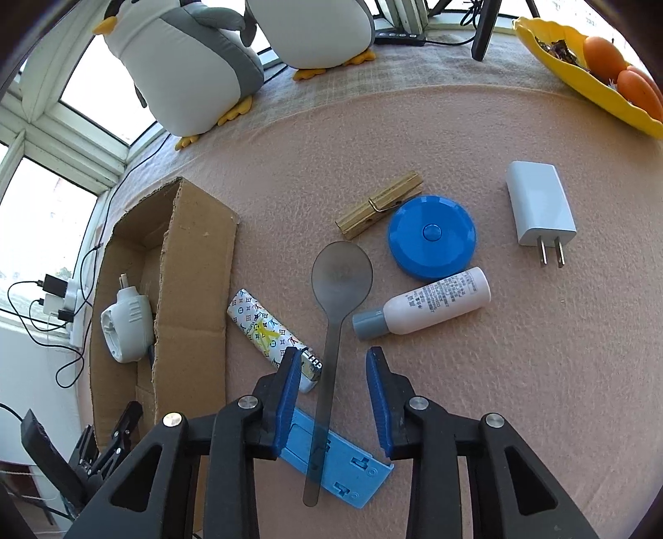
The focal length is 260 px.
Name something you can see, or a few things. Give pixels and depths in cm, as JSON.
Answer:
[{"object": "patterned lighter", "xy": [271, 331], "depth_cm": 15.2}, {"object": "translucent grey spoon", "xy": [332, 331], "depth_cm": 14.4}, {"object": "blue plastic plate", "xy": [343, 464], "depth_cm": 12.0}]

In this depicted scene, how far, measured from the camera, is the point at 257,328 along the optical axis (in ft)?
0.511

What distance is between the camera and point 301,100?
0.726 feet

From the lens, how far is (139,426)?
196 mm

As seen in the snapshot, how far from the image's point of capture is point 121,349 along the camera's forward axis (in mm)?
163

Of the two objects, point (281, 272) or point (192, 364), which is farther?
point (281, 272)

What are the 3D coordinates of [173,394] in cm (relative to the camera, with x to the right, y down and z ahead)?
(-9.1, 6.0, 11.6)

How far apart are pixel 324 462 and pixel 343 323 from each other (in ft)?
0.280

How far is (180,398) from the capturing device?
12.1 cm

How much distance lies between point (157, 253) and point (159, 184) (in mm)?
143

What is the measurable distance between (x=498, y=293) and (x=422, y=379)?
0.204 ft

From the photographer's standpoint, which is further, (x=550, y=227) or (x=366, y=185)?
(x=366, y=185)

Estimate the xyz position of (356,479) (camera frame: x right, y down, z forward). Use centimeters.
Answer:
(1.3, 10.7, 11.4)

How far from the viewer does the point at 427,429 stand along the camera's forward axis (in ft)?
0.210

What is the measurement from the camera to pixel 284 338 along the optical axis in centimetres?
14.8

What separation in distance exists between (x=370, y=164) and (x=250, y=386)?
17.6 cm

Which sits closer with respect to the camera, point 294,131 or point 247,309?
point 247,309

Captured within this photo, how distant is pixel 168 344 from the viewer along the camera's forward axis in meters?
0.120
